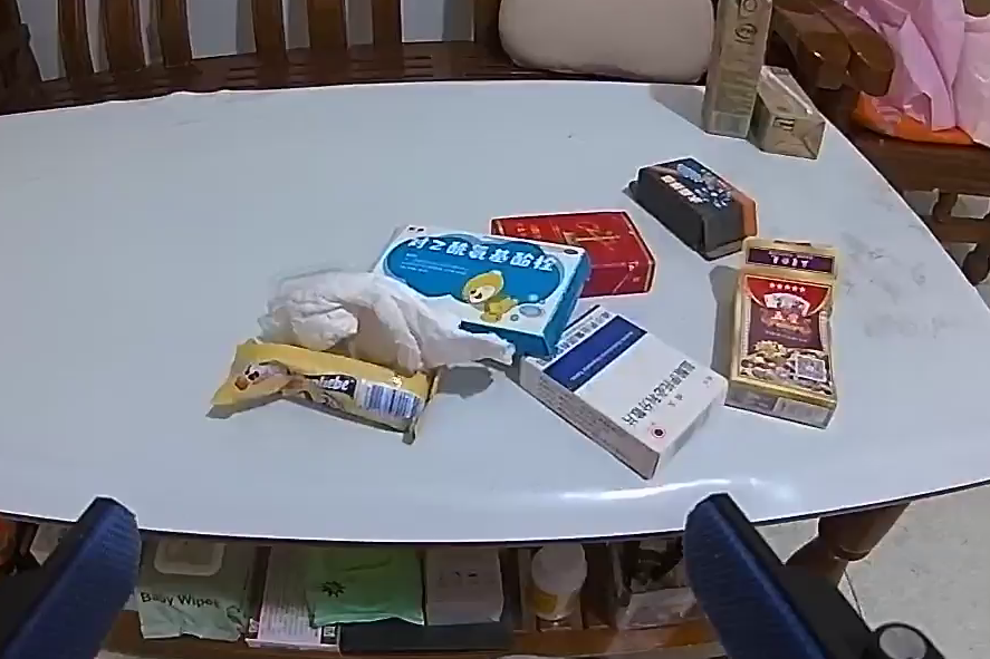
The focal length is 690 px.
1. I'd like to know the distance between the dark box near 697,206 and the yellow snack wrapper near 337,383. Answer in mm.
257
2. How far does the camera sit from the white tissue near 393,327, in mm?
286
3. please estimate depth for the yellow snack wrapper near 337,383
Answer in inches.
12
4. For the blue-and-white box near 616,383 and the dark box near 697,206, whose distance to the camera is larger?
dark box
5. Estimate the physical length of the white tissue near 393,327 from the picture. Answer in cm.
11
